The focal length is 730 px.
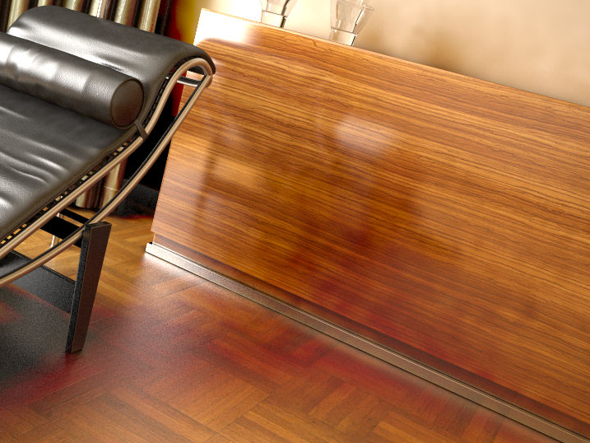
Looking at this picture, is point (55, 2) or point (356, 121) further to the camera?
point (55, 2)

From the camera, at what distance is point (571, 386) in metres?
2.06

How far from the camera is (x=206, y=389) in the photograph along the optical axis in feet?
6.01

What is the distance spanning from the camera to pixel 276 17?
8.00 feet

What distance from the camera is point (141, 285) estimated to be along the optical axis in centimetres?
234

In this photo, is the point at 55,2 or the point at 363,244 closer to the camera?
the point at 363,244

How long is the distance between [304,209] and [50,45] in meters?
0.92

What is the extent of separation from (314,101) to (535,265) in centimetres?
81

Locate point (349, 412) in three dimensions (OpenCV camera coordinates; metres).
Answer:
(0.14, 0.49, 1.93)

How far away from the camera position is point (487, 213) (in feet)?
6.86

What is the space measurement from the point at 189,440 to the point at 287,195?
3.15 feet

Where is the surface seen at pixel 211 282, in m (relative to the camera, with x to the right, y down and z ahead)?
(-0.29, 0.21, 2.54)

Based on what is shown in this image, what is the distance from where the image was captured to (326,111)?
89.1 inches

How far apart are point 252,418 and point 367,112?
3.18 feet

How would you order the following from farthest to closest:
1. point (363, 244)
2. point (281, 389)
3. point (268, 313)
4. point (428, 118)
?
point (268, 313) → point (363, 244) → point (428, 118) → point (281, 389)

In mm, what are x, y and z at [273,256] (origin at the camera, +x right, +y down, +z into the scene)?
(-71, 114, 2406)

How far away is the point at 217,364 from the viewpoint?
198 cm

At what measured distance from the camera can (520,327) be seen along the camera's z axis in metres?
2.09

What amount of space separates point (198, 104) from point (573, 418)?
1.49 metres

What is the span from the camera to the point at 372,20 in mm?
2615

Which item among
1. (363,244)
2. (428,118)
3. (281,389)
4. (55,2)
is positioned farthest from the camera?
(55,2)

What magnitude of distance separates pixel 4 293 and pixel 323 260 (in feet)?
3.16

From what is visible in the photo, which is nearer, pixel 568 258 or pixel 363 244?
pixel 568 258
